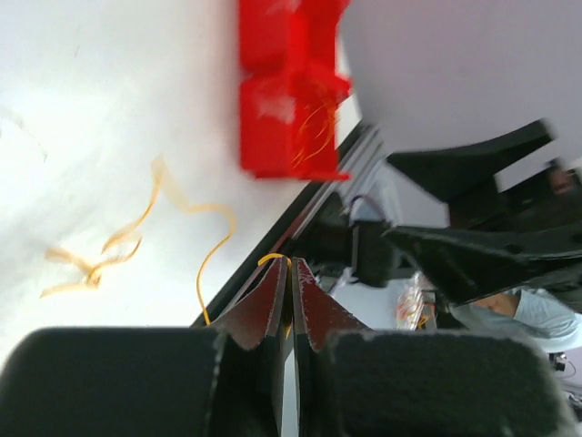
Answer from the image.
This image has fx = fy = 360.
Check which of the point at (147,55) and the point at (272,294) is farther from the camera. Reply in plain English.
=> Between the point at (147,55) and the point at (272,294), the object deeper in the scene is the point at (147,55).
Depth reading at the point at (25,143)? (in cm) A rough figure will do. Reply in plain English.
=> The distance from the camera to the point at (25,143) comes out to 25 centimetres.
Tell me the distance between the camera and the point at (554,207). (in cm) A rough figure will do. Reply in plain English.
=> The distance between the lens and the point at (554,207) is 25 centimetres.
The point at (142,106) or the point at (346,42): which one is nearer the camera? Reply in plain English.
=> Between the point at (142,106) and the point at (346,42), the one closer to the camera is the point at (142,106).
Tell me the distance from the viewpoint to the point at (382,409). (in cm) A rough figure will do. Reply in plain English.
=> The distance from the camera to the point at (382,409) is 3 centimetres.
